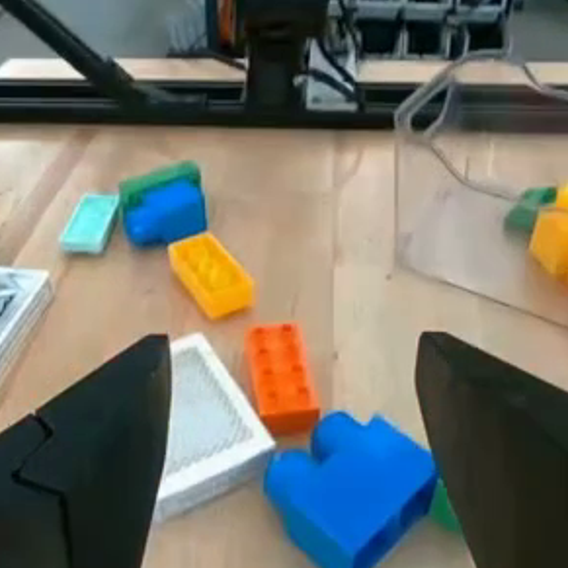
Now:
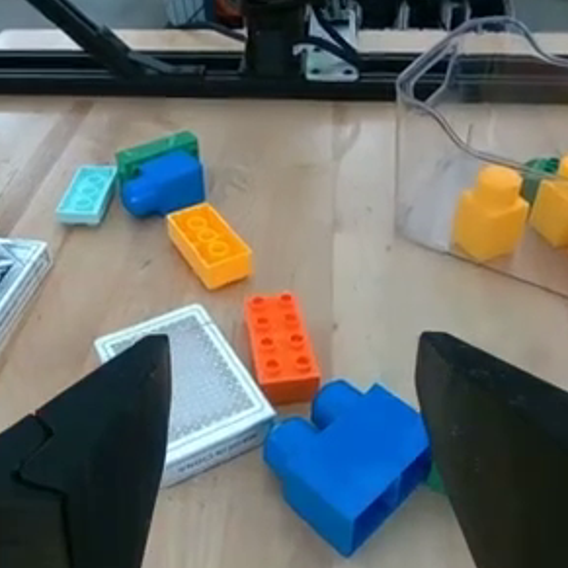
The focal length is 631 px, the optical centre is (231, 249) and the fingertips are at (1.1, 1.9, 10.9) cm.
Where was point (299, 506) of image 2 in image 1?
[300, 540]
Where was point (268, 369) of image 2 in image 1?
[268, 400]
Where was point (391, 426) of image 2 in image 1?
[391, 458]
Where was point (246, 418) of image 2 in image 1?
[247, 450]
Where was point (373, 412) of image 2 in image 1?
[374, 444]
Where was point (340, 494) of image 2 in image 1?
[340, 528]
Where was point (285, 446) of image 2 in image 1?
[286, 478]
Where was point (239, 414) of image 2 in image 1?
[239, 446]
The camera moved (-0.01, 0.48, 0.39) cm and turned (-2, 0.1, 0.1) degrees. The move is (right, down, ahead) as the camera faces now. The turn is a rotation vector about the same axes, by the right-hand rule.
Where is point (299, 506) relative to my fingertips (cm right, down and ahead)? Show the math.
Same point in image 1: (300, 540)
Lens distortion: small
With the camera's turn undone = (300, 540) rotated by (2, -0.1, -0.1) degrees = (298, 514)
Parallax in y = 514 - 506 = 8 px, too small to triangulate
Depth ~ 28.0 cm
Right of the camera = (x - centre x) * depth / focal length = (299 - 231) * 28.0 / 631 = 3.0 cm
Down from the camera = (y - centre y) * depth / focal length = (506 - 249) * 28.0 / 631 = 11.4 cm
Offset = (right, down, depth) - fingertips = (3.0, 11.4, 28.0) - (1.1, 1.9, 10.9) = (1.9, 9.5, 17.1) cm
Between the fingers? no
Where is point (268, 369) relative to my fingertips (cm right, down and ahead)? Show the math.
Same point in image 1: (268, 400)
Lens distortion: small
With the camera's turn undone = (268, 400) rotated by (2, -0.1, -0.1) degrees = (267, 377)
Parallax in y = 377 - 369 = 8 px, too small to triangulate
Depth ~ 32.8 cm
Right of the camera = (x - centre x) * depth / focal length = (268 - 231) * 32.8 / 631 = 1.9 cm
Down from the camera = (y - centre y) * depth / focal length = (369 - 249) * 32.8 / 631 = 6.2 cm
Offset = (right, down, depth) - fingertips = (1.9, 6.2, 32.8) - (1.1, 1.9, 10.9) = (0.8, 4.3, 21.9) cm
Between the fingers? no
